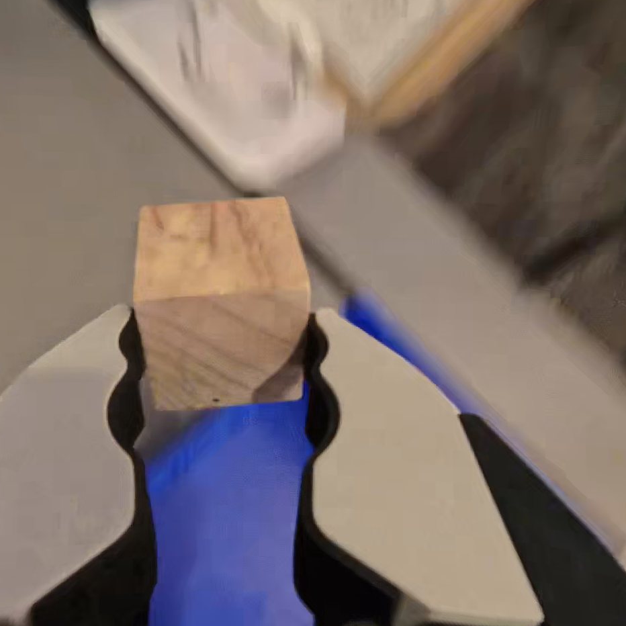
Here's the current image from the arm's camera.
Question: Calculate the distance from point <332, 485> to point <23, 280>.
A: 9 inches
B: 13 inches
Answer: B

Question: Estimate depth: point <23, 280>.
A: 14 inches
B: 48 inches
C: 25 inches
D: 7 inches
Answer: A

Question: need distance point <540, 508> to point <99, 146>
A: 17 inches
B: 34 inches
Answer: A

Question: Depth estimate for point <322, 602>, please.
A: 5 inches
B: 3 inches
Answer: B

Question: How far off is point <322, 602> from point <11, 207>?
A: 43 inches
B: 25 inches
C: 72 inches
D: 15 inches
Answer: D

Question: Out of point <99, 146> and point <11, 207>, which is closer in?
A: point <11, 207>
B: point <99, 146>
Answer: A

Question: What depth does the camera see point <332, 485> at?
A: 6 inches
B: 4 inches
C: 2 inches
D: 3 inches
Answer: D

